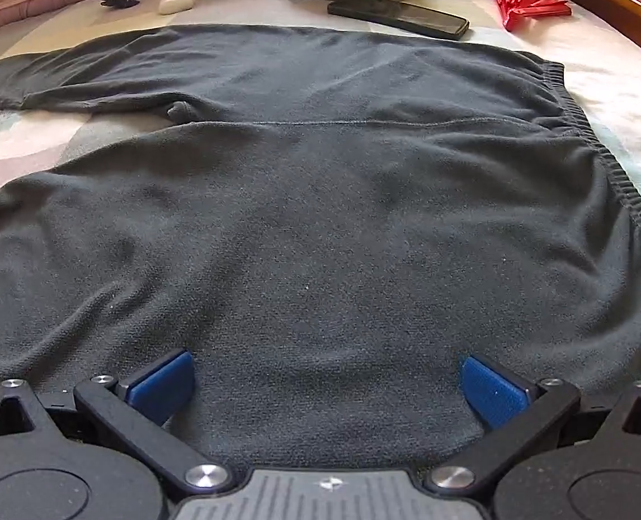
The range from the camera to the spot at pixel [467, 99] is 26.4 centimeters.
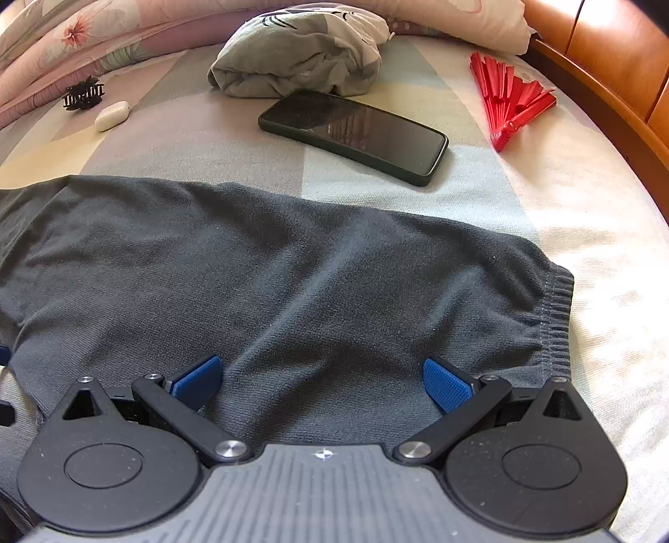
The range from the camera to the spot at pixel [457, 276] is 16.6 centimeters.
